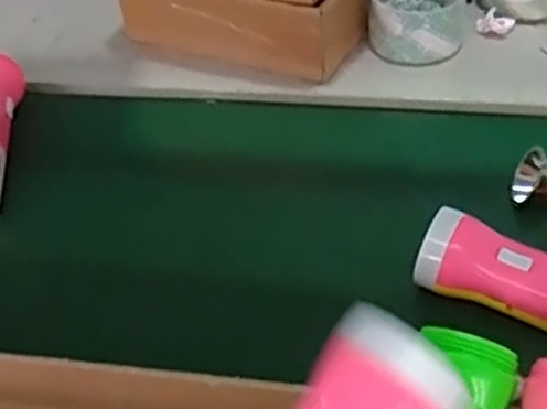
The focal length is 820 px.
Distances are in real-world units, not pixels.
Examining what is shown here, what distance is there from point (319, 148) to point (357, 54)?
9.2 cm

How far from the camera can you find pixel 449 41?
28.35 inches

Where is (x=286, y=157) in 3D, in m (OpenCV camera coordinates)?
(0.011, -0.041, 0.711)

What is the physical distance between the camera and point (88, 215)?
70.0 centimetres

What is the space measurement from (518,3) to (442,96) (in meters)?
0.135

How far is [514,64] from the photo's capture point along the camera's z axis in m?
0.698

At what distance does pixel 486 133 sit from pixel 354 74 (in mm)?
124

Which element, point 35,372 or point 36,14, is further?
point 36,14

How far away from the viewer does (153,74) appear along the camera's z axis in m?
0.733

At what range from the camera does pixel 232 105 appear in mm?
710

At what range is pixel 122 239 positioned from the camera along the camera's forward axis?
714 mm

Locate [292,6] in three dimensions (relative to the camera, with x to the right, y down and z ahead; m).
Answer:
(0.016, -0.161, 0.660)

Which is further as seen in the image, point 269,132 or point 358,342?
point 269,132

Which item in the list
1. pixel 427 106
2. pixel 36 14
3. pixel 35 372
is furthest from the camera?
pixel 36 14

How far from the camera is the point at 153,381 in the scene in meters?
0.444

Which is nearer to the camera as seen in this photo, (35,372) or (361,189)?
(35,372)

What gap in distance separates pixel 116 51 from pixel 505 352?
0.504 meters

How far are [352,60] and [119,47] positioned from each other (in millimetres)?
226

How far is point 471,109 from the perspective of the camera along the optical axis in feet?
2.203

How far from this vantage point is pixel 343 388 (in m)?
0.305

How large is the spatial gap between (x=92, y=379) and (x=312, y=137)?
1.067 ft

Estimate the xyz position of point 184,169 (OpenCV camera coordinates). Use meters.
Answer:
(-0.076, -0.030, 0.703)

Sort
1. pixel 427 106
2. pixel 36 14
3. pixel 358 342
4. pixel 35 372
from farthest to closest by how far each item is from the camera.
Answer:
1. pixel 36 14
2. pixel 427 106
3. pixel 35 372
4. pixel 358 342
